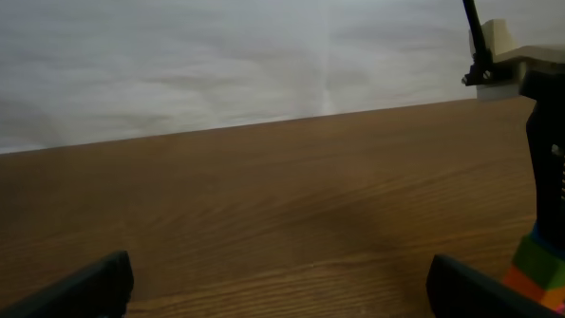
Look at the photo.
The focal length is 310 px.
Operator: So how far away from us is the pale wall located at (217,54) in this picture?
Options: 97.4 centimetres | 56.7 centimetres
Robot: 56.7 centimetres
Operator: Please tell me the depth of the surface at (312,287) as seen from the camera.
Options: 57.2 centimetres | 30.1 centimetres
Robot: 30.1 centimetres
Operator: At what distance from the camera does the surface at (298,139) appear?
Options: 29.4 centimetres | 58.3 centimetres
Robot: 58.3 centimetres
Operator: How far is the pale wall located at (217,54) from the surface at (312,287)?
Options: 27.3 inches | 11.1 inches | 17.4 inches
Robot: 17.4 inches
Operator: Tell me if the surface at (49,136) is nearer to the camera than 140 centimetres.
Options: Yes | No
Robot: Yes
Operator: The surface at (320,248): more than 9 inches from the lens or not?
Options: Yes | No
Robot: Yes
